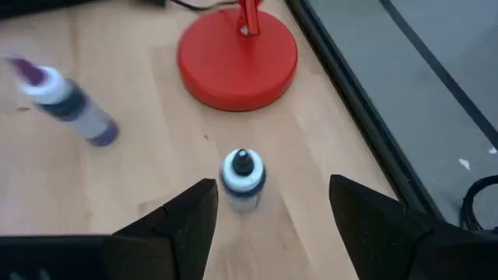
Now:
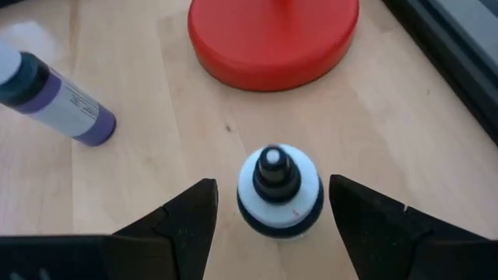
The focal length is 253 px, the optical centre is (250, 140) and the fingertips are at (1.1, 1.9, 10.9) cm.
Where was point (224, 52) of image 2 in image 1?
[205, 82]
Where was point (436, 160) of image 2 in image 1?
[340, 164]
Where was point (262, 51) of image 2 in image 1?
[232, 83]
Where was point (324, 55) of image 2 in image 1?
[274, 89]
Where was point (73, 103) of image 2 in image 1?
[95, 115]
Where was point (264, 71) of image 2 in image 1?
[233, 98]
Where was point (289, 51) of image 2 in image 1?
[250, 85]
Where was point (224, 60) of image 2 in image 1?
[204, 87]
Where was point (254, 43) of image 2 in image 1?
[226, 77]
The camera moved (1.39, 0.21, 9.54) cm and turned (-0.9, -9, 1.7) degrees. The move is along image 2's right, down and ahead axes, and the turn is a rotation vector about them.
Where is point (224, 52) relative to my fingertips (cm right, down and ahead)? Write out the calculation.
In image 1: (205, 82)
Lens distortion: small
Corrected for the turn = (205, 82) rotated by (0.9, 9, -1.7) degrees = (243, 80)
Parallax in y = 80 - 52 = 28 px
Pixels from centre = 80 - 140 = -60 px
Depth = (focal length · move down - pixels from centre · move ahead) / parallax = (253 · 0.21 - (-60) · 9.54) / 28 = (53.13 - (-572.4)) / 28 = 625.53 / 28 = 22.3 cm
Right of the camera = (x - centre x) · depth / focal length = (224 - 250) · 22.3 / 253 = -2.3 cm
Down from the camera = (y - centre y) · depth / focal length = (52 - 140) · 22.3 / 253 = -7.8 cm
From the fingertips = (right, down, depth) - fingertips = (-2.3, -7.8, 22.3) - (1.1, 1.9, 10.9) = (-3.4, -9.7, 11.4) cm
Between the fingers? no
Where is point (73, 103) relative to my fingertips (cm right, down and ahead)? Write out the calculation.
In image 1: (95, 115)
Lens distortion: small
Corrected for the turn = (95, 115) rotated by (0.9, 9, -1.7) degrees = (144, 117)
Parallax in x = 144 - 73 = 71 px
Pixels from centre = 144 - 250 = -106 px
Depth = (focal length · move right - pixels from centre · move ahead) / parallax = (253 · 1.39 - (-106) · 9.54) / 71 = (351.67 - (-1011.24)) / 71 = 1362.91 / 71 = 19.2 cm
Right of the camera ≈ -13.6 cm
Down from the camera ≈ -2.8 cm
From the fingertips = (right, down, depth) - fingertips = (-13.6, -2.8, 19.2) - (1.1, 1.9, 10.9) = (-14.7, -4.7, 8.3) cm
Between the fingers? no
